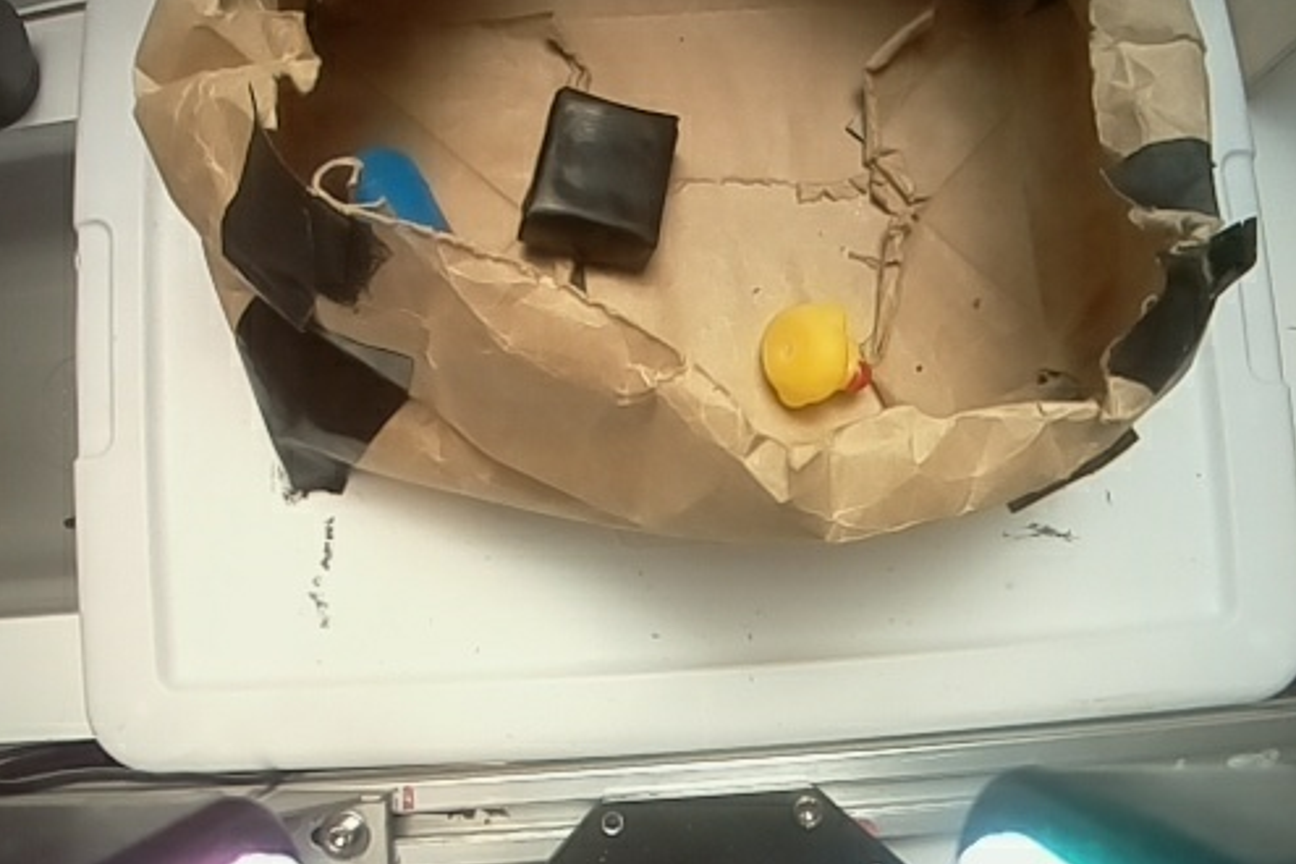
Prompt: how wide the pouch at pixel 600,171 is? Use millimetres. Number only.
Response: 44

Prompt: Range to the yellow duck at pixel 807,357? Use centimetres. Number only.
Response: 28.4

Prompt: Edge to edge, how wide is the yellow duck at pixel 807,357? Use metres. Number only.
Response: 0.031

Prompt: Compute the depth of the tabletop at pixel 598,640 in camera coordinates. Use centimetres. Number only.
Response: 30.1

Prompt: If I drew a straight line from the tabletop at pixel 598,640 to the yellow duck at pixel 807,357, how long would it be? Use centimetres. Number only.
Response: 11.9

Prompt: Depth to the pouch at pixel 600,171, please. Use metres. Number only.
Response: 0.280

